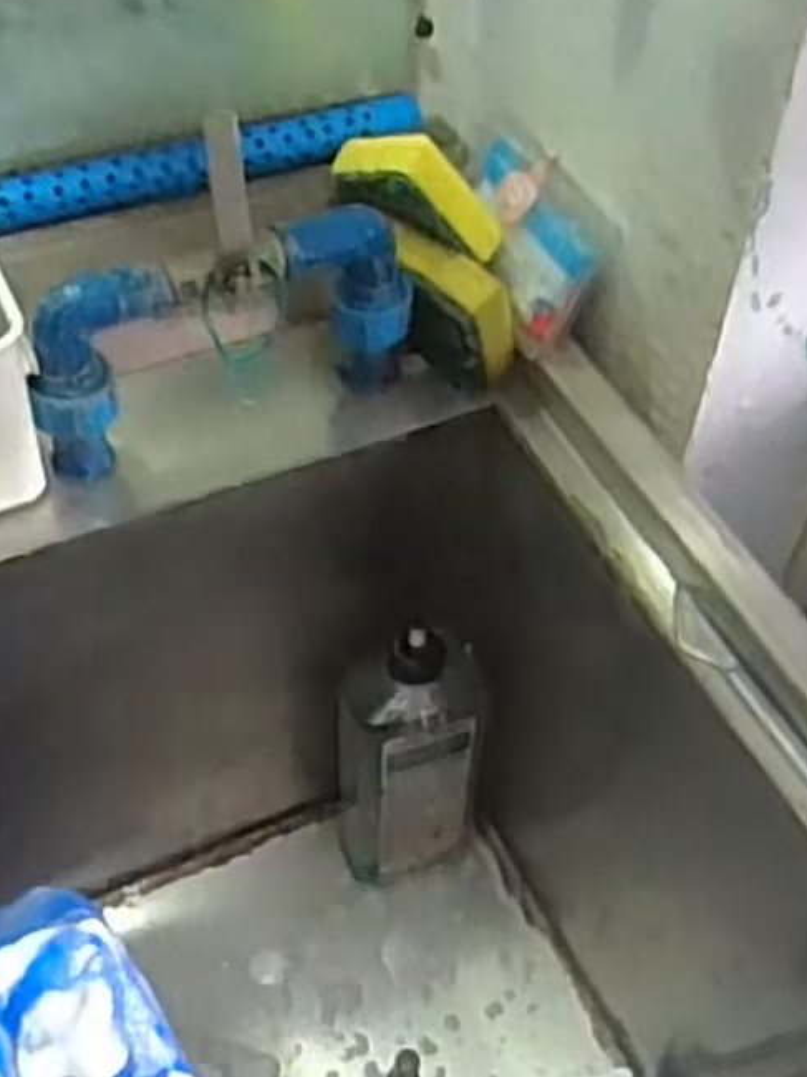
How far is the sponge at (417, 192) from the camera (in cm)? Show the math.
Edge pixels: (332, 162), (502, 237)
True span: about 9.8 cm
Apparent span = sqrt((502 - 332)^2 + (237 - 162)^2) = 186 px
Focal length: about 1300 px
Depth = focal length * true span / apparent span = 1300 * 9.8 / 186 = 68.5 cm
